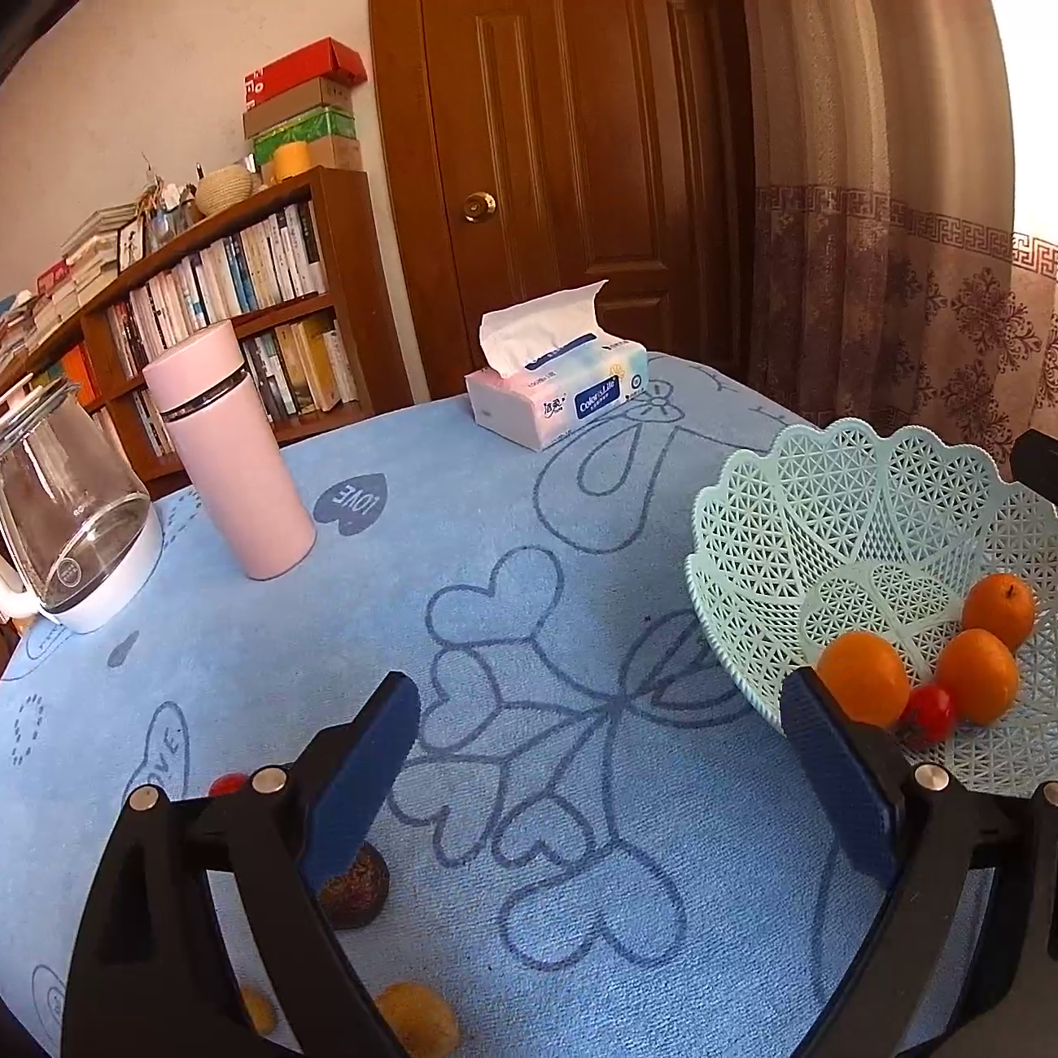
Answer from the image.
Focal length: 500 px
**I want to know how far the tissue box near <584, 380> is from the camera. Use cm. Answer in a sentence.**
In camera coordinates, the tissue box near <584, 380> has a depth of 37.2cm.

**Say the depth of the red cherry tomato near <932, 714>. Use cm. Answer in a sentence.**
The red cherry tomato near <932, 714> lies at roughly 15.2cm from the camera.

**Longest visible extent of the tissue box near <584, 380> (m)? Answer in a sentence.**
The span of the tissue box near <584, 380> along its longest direction is 0.152m.

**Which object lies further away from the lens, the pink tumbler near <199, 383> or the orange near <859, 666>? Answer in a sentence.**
Of the pair the pink tumbler near <199, 383> and the orange near <859, 666>, the one farther out is the pink tumbler.

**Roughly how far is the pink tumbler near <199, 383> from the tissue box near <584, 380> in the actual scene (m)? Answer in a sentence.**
The vector from the pink tumbler near <199, 383> to the tissue box near <584, 380> has a length of 0.272m.

